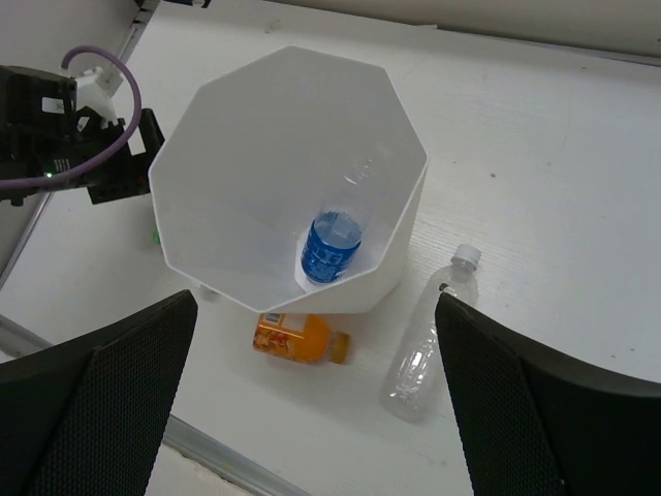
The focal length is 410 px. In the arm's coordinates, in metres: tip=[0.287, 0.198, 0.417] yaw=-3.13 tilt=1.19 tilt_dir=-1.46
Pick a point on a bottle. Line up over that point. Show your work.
Bottle: at (302, 338)
Where the gripper would land: (400, 354)
Offset right in the picture ≈ -0.114 m
Offset up in the picture ≈ 0.016 m
Picture right, in the arm's axes = (cos(yaw), sin(yaw)) = (cos(-3.13), sin(-3.13)) = (-1.000, -0.012)
Picture up, in the arm's axes = (-sin(yaw), cos(yaw)) = (0.012, -1.000)
Move = offset right * picture right + offset up * picture up = -0.114 * (-1.000, -0.012) + 0.016 * (0.012, -1.000) = (0.114, -0.015) m
Target = tip + move = (0.287, 0.198) + (0.114, -0.015) = (0.401, 0.183) m
Length of the move = sqrt(0.114^2 + (-0.015)^2) = 0.115 m
Lined up to begin with (within 0.02 m)? 0.115 >= 0.02, so no
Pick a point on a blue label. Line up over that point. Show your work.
Blue label: at (324, 262)
Where the gripper would land: (400, 354)
Offset right in the picture ≈ -0.083 m
Offset up in the picture ≈ 0.108 m
Picture right, in the arm's axes = (cos(yaw), sin(yaw)) = (cos(-3.13), sin(-3.13)) = (-1.000, -0.012)
Picture up, in the arm's axes = (-sin(yaw), cos(yaw)) = (0.012, -1.000)
Move = offset right * picture right + offset up * picture up = -0.083 * (-1.000, -0.012) + 0.108 * (0.012, -1.000) = (0.084, -0.107) m
Target = tip + move = (0.287, 0.198) + (0.084, -0.107) = (0.371, 0.091) m
Length of the move = sqrt(0.084^2 + (-0.107)^2) = 0.136 m
Lined up to begin with (within 0.02 m)? 0.136 >= 0.02, so no
